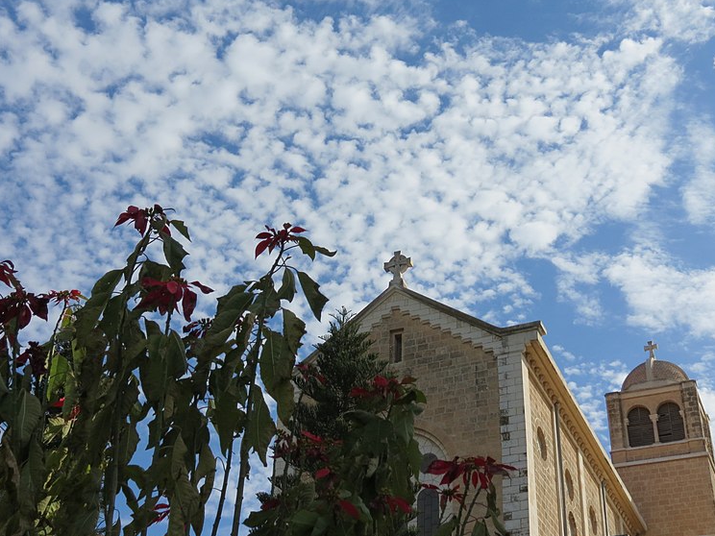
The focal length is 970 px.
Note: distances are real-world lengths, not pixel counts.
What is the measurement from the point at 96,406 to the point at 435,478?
1755 cm

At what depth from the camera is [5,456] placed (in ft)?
16.3

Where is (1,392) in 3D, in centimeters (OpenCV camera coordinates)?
(-189, 66, 518)

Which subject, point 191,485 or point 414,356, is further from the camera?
point 414,356

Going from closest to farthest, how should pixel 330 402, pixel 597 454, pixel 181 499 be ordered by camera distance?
pixel 181 499, pixel 330 402, pixel 597 454

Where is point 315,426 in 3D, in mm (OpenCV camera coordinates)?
(-813, 3097, 18944)

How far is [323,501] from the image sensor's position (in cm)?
564

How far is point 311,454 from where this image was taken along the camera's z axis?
678cm

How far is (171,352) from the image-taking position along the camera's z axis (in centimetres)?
510

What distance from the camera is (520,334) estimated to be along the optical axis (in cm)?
2331

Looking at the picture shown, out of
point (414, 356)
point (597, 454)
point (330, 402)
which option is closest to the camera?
point (330, 402)

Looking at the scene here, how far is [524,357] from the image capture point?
76.2 ft

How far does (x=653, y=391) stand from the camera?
43736mm

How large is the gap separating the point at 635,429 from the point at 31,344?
4032 cm

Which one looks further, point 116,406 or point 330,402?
point 330,402

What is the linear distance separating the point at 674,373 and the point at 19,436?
141 feet

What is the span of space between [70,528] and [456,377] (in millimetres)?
19145

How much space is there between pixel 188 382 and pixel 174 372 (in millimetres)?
173

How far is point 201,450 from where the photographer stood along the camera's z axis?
5.25 metres

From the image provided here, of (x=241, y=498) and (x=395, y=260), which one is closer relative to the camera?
(x=241, y=498)

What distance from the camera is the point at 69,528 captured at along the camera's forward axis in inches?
192

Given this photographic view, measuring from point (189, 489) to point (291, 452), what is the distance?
2.33 meters

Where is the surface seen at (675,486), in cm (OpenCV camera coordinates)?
(1323, 911, 4036)
